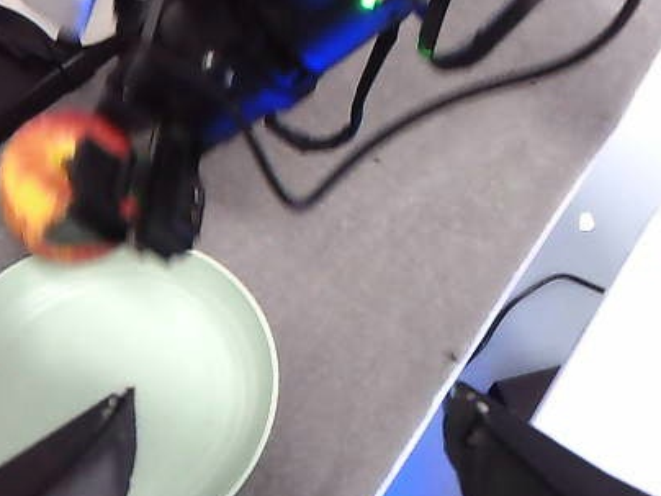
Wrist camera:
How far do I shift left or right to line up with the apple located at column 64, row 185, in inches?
left: 4.4 in

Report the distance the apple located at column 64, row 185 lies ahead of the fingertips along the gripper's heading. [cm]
23.5 cm

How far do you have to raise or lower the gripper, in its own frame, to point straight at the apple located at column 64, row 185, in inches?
down: 0.8 in

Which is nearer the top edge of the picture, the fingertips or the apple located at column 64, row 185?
the apple located at column 64, row 185

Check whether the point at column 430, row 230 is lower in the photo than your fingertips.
no

